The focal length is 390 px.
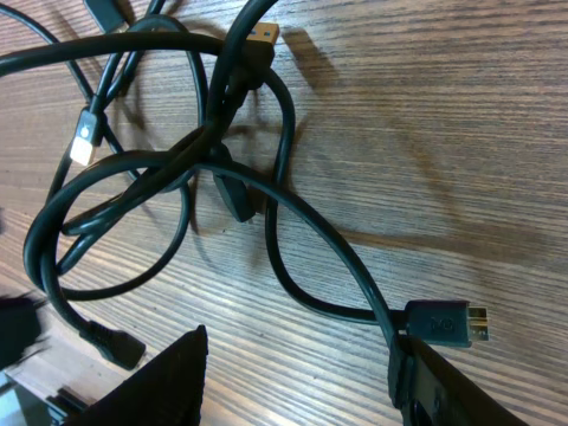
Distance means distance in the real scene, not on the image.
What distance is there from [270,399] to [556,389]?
0.167 m

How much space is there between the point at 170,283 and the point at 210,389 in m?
0.088

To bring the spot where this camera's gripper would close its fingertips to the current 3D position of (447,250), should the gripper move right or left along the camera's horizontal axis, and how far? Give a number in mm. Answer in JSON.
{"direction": "right", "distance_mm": 62}

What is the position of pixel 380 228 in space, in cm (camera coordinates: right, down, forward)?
(4.3, 0.7, 16.8)

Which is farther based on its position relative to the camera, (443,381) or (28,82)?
(28,82)

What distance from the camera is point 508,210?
13.6cm

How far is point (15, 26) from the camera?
27.6 centimetres

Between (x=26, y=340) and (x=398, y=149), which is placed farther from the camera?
(x=398, y=149)

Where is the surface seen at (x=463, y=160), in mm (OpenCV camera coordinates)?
(67, -20, 139)

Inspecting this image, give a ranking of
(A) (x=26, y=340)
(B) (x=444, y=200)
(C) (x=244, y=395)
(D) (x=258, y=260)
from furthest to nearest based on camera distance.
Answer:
(C) (x=244, y=395)
(D) (x=258, y=260)
(B) (x=444, y=200)
(A) (x=26, y=340)

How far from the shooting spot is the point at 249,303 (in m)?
0.232

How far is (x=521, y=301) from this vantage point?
0.471 feet

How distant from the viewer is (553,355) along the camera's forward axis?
14.3 centimetres

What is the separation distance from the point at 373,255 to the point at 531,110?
0.085 m

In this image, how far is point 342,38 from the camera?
150mm

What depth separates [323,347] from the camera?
21.0cm

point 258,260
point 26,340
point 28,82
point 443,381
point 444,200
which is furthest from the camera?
point 28,82

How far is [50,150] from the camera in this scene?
0.999ft

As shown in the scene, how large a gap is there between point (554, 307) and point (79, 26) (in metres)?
0.287

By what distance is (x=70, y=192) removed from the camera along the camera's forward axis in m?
0.132

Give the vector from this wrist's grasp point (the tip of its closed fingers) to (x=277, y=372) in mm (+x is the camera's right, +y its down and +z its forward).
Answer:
(-9, 64, 144)

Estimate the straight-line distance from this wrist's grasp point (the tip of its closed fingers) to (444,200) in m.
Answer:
0.088

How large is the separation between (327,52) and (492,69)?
0.208 feet

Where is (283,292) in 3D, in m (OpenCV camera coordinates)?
(0.000, 0.044, 0.214)

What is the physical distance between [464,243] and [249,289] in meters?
0.126

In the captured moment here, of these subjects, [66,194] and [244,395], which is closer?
[66,194]

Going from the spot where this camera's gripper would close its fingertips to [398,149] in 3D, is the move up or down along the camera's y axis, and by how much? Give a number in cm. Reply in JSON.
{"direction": "up", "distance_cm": 6.0}
